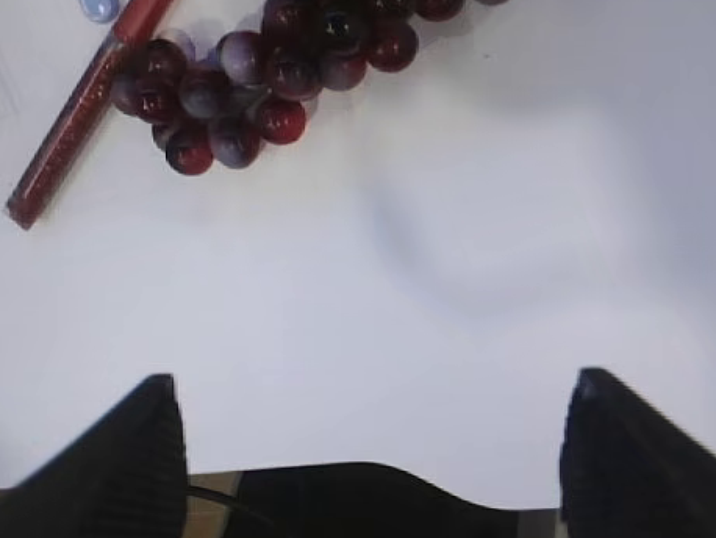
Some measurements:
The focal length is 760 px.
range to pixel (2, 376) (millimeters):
373
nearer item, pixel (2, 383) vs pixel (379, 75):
pixel (379, 75)
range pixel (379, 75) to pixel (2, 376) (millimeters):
231
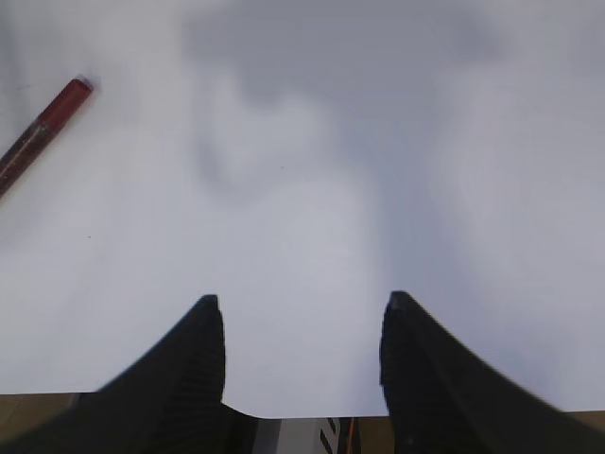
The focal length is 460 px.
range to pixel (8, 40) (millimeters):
278
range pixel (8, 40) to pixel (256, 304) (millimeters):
221
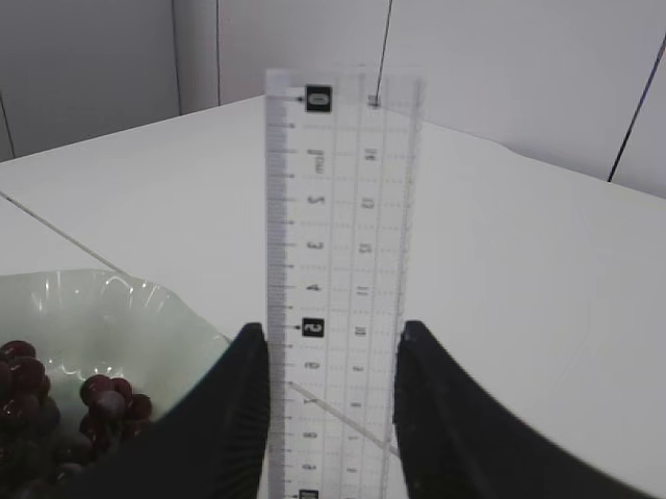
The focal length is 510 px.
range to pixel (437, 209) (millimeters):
612
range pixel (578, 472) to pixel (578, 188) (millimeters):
715
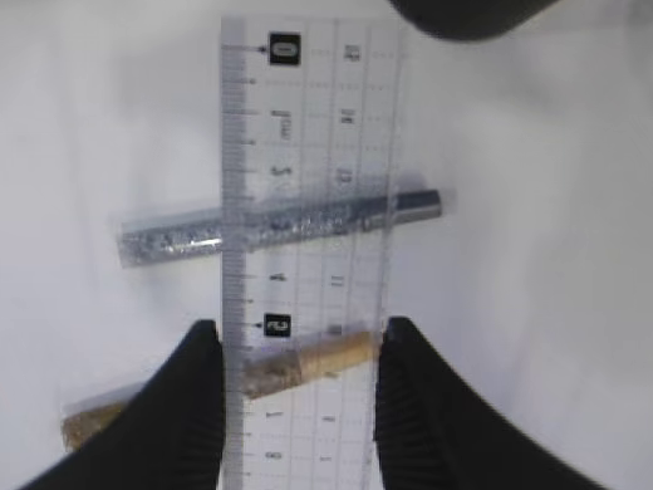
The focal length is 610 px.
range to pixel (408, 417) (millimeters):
94
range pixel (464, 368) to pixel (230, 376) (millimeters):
171
